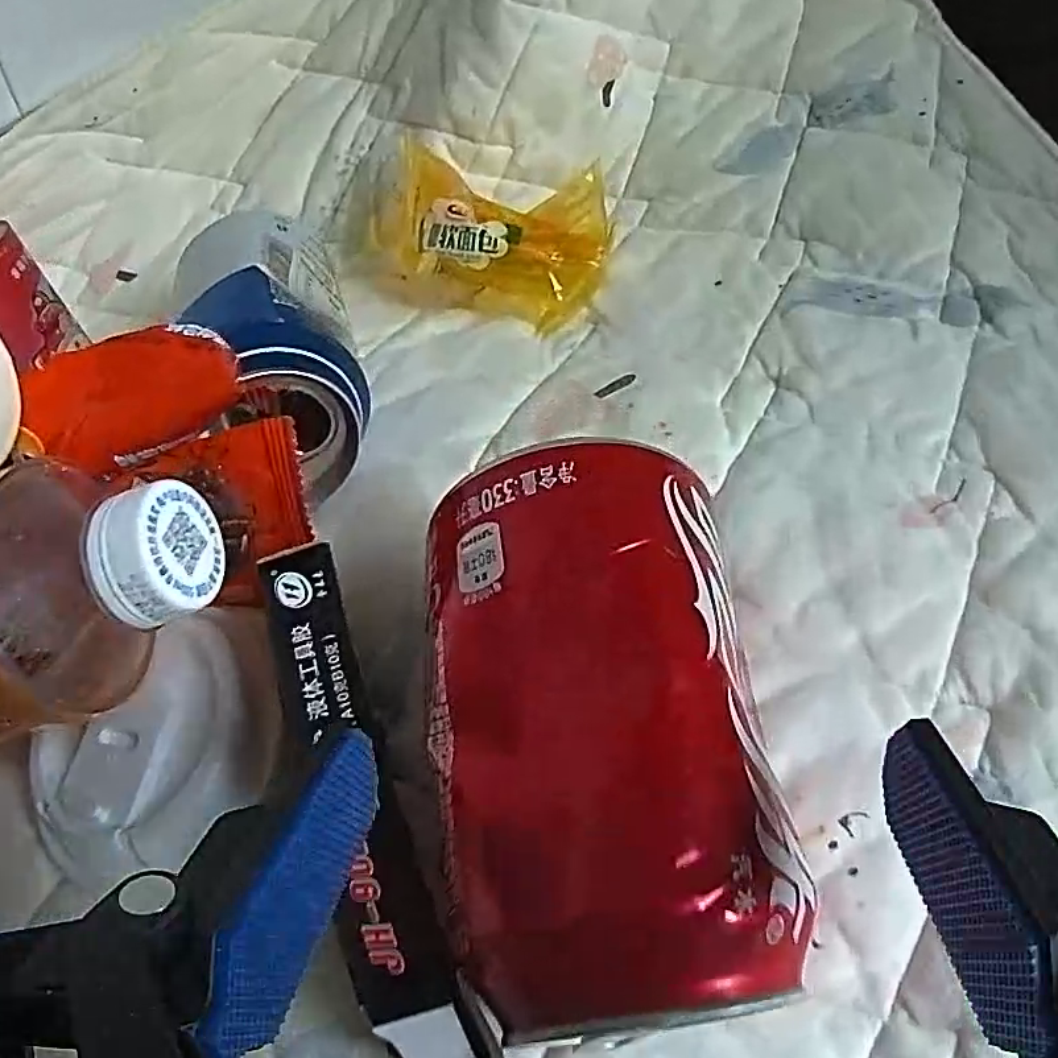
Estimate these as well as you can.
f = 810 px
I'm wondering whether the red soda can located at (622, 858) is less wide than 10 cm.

yes

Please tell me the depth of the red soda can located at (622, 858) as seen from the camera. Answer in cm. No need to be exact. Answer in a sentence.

The range from the camera to the red soda can located at (622, 858) is 11 cm.

